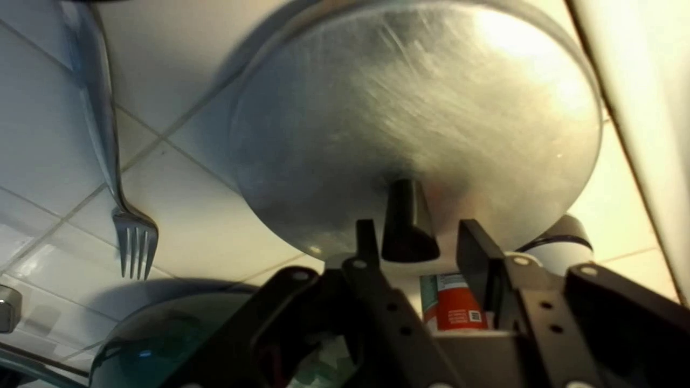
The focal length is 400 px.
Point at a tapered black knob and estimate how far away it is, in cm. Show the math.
Position in the image: (408, 217)
Edge pixels: (411, 179), (411, 263)
Apparent size = 263 - 179 = 84 px
Real size ≈ 3.3 cm
Distance = focal length * real size / apparent size = 400 * 3.3 / 84 = 15.7 cm
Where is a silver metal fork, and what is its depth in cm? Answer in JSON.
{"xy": [135, 231], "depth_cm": 24.6}
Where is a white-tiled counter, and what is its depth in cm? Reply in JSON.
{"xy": [199, 216], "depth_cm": 24.0}
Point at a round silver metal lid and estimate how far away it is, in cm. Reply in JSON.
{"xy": [421, 119], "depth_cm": 14.0}
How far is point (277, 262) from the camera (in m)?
0.273
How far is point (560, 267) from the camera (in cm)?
20.1
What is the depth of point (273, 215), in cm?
19.3
